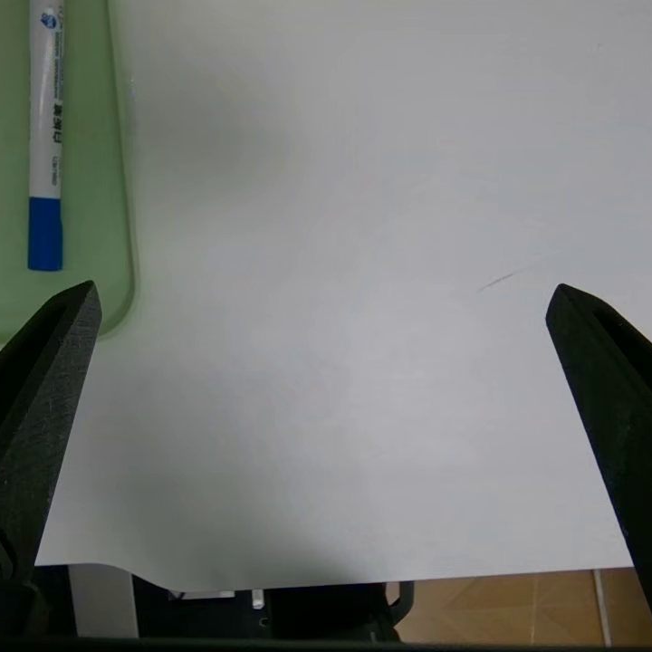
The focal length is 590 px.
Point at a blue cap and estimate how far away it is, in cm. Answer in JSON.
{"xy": [46, 238], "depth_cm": 30.5}
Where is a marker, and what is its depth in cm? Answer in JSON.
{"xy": [51, 42], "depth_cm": 28.4}
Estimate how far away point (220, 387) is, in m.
0.34
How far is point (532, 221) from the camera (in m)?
0.33
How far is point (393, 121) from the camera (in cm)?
31.3
